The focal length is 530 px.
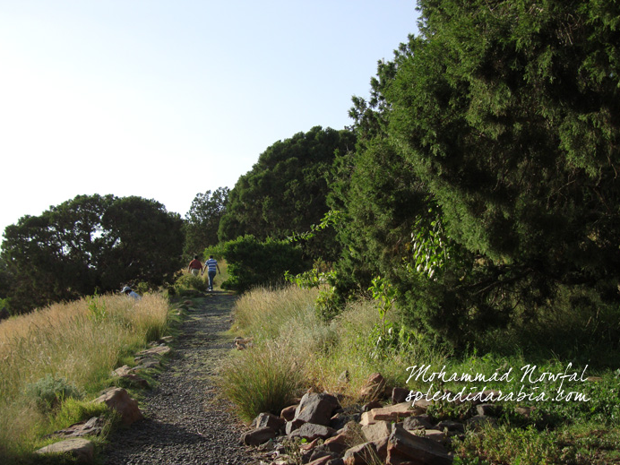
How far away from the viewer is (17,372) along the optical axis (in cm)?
670

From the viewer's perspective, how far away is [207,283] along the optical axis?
26859 mm

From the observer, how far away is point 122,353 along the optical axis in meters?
9.00

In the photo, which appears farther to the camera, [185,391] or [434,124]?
[185,391]

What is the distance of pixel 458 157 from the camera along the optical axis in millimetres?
5613

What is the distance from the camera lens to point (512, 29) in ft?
16.3

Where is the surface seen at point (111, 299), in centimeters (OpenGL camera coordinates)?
(-489, -165, -1309)

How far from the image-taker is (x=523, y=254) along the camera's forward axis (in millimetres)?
6039

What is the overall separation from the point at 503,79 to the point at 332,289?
600 cm

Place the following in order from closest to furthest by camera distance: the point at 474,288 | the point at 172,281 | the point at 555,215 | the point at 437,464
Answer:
the point at 437,464, the point at 555,215, the point at 474,288, the point at 172,281

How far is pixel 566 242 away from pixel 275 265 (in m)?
16.4

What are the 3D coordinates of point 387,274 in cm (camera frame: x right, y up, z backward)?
(102, -56, -701)

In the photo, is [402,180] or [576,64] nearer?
[576,64]

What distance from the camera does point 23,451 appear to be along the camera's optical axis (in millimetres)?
4344

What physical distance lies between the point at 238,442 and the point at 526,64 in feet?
15.0

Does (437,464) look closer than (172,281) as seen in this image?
Yes

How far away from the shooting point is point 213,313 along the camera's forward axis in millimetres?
16328

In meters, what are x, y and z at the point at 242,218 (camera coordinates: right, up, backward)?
(-3.92, 0.83, -30.75)

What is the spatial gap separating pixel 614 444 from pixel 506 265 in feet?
10.0

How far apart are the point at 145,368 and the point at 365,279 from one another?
4.16 meters

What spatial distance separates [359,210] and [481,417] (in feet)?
12.1

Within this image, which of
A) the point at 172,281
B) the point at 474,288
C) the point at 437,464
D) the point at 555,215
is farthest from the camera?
the point at 172,281

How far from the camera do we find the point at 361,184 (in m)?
7.33
